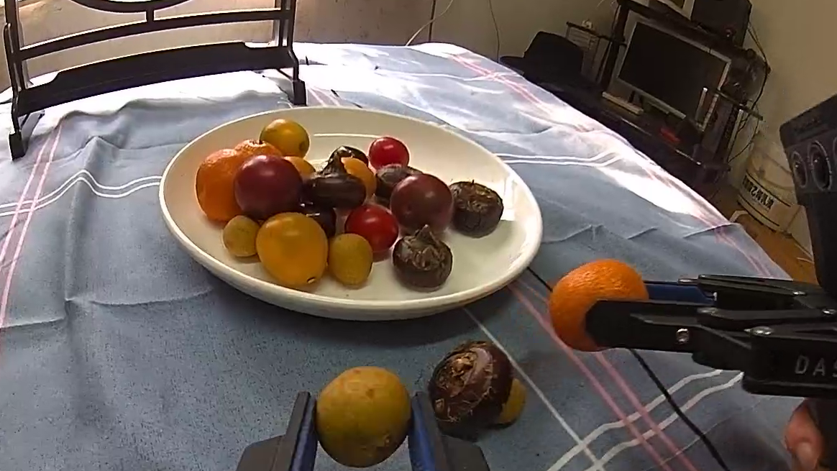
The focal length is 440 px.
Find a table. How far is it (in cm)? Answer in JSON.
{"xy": [78, 344], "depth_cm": 19.1}
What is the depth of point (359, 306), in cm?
19.8
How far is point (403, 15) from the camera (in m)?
1.152
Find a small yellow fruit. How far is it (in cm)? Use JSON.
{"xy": [362, 414], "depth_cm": 11.0}
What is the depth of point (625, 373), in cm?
22.4
